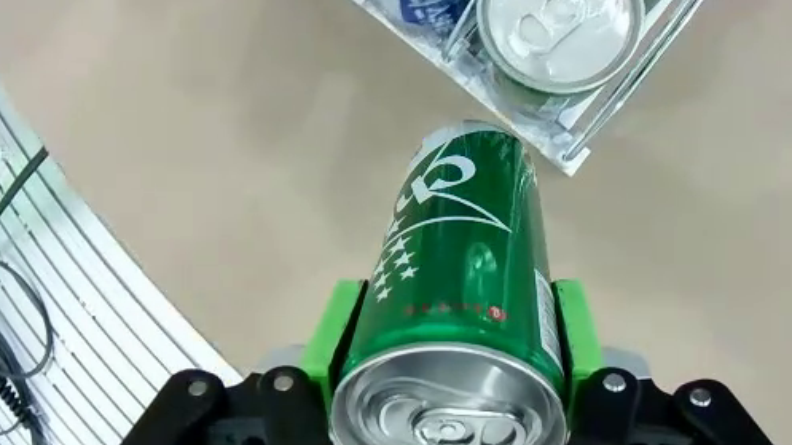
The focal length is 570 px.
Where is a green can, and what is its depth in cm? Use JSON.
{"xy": [445, 409], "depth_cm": 10.3}
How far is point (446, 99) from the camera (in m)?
0.318
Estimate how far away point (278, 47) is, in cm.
33.0
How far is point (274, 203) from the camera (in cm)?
32.8
